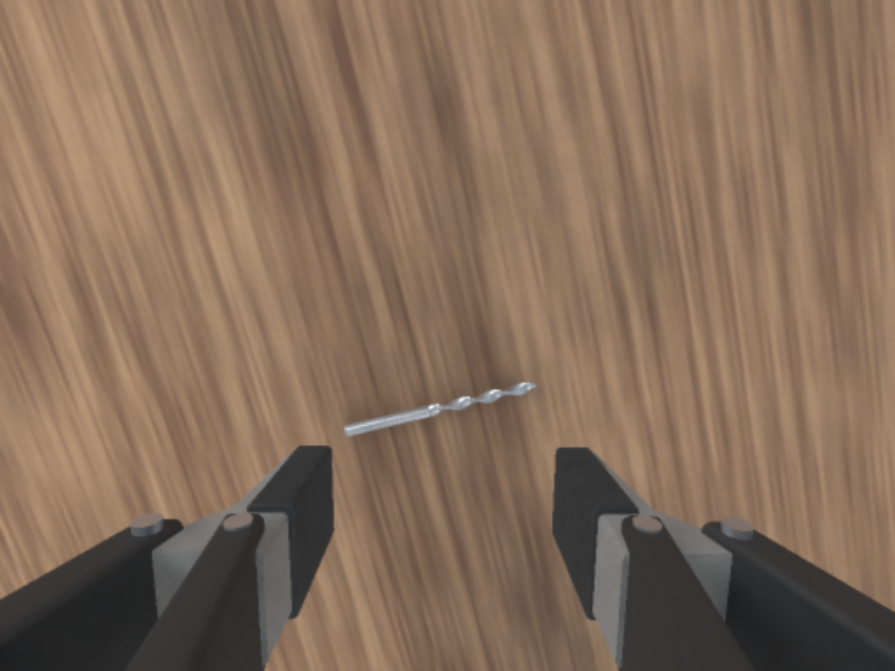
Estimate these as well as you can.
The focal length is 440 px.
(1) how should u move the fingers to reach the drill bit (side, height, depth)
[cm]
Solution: Left: 0.4 cm, up: 1.0 cm, forward: 3.4 cm.
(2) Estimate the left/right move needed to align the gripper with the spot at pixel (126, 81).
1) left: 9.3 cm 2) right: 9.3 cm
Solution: 1
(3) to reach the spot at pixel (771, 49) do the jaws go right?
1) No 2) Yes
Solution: 2
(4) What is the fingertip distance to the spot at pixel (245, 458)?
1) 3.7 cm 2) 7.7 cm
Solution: 2
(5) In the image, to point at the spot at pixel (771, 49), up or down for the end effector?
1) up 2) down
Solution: 1
